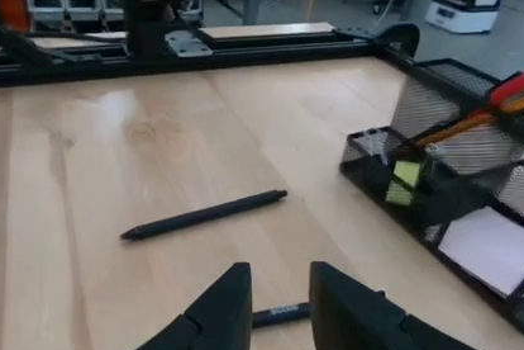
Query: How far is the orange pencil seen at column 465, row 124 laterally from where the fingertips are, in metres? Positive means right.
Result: 0.172
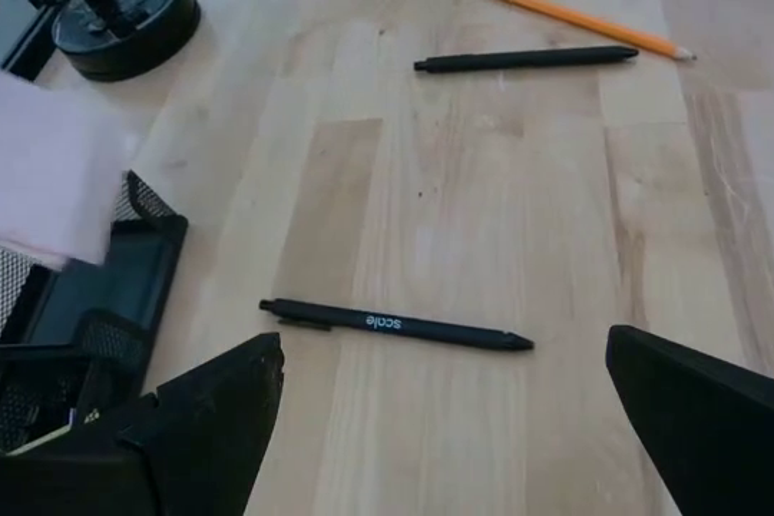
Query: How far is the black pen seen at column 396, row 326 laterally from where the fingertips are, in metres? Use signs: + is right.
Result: -0.013
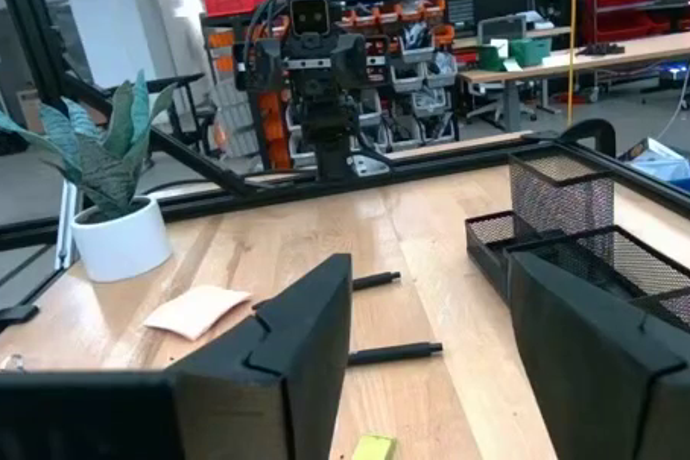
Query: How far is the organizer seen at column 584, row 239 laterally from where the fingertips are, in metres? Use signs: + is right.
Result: 0.160
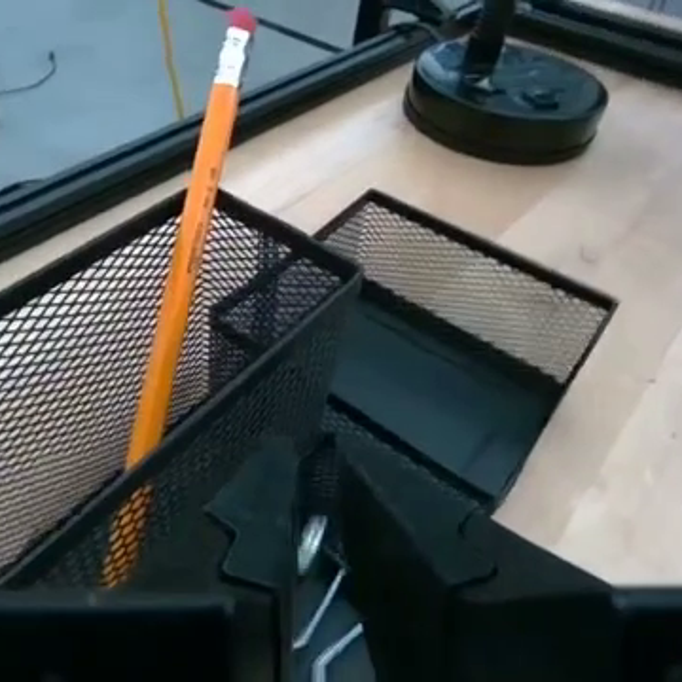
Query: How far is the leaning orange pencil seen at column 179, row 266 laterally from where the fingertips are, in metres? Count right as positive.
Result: -0.029
